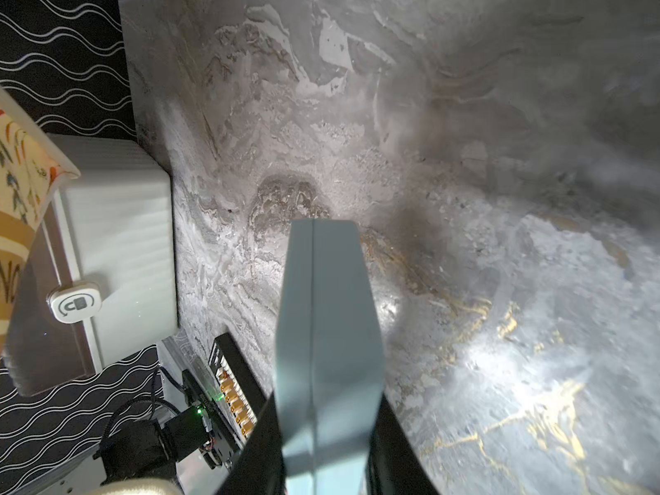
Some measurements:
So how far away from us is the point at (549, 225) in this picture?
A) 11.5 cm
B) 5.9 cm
A
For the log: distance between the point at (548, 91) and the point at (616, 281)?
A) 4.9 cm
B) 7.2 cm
B
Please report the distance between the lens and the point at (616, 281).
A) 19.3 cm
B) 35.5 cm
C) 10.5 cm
C
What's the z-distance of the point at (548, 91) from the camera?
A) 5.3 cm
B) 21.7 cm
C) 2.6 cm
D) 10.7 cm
D
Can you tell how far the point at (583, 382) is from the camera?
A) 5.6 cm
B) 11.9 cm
B
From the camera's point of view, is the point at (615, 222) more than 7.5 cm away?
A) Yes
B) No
A
